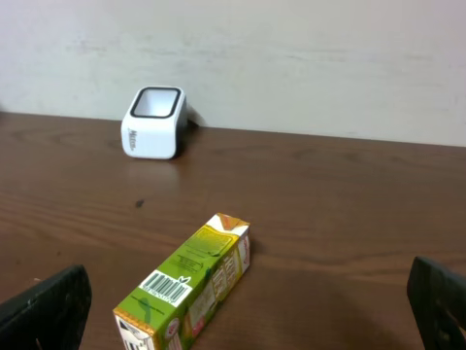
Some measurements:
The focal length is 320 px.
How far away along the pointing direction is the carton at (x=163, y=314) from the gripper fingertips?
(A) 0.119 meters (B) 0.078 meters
(B) 0.078 meters
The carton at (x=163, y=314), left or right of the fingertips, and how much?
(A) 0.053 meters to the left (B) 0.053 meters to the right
(A) 0.053 meters to the left
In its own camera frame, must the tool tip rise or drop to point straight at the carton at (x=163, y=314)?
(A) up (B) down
(B) down
